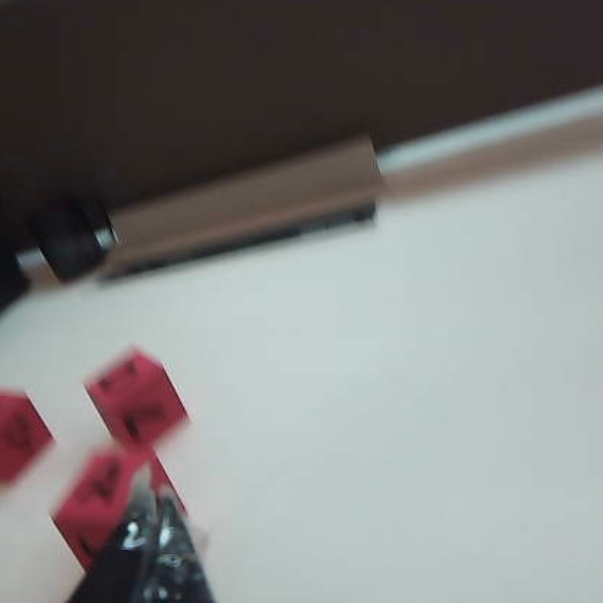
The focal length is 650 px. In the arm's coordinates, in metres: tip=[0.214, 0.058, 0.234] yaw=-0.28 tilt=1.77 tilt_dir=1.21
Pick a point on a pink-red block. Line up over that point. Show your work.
Pink-red block: pixel (94, 500)
Spot straight below the gripper: below the picture
Offset right in the picture ~ -0.137 m
Offset up in the picture ~ 0.239 m
Picture right, in the arm's axes = (cos(yaw), sin(yaw)) = (cos(-0.28), sin(-0.28)) = (0.961, -0.276)
Picture up, in the arm's axes = (-sin(yaw), cos(yaw)) = (0.276, 0.961)
Move = offset right * picture right + offset up * picture up = -0.137 * (0.961, -0.276) + 0.239 * (0.276, 0.961) = (-0.066, 0.267) m
Goal = tip + move = (0.214, 0.058) + (-0.066, 0.267) = (0.148, 0.325) m
Length of the move = sqrt((-0.066)**2 + 0.267**2) = 0.275 m
Lined up to begin with (within 0.02 m)? 0.275 >= 0.02, so no
